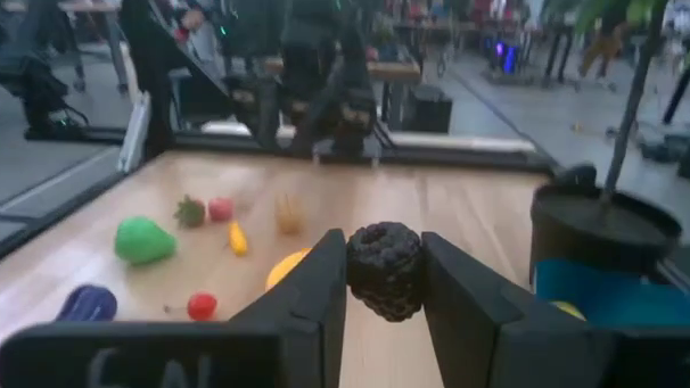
- closer to viewer the dark bumpy berry @ (x=384, y=270) vs pixel (x=104, y=75): The dark bumpy berry @ (x=384, y=270).
- farther object (pixel (x=325, y=360) | pixel (x=228, y=186)): Pixel (x=228, y=186).
- excess range of pixel (x=673, y=188) relative to pixel (x=155, y=170): 2.08 meters.
- camera-to-pixel (x=658, y=134) distance: 3.30 meters.
- pixel (x=548, y=128) z-depth: 3.62 meters.
- Euclidean distance pixel (x=673, y=188) to the dark bumpy berry @ (x=384, y=270): 3.59 meters.
- distance pixel (x=325, y=360) to pixel (x=104, y=75): 5.71 meters.
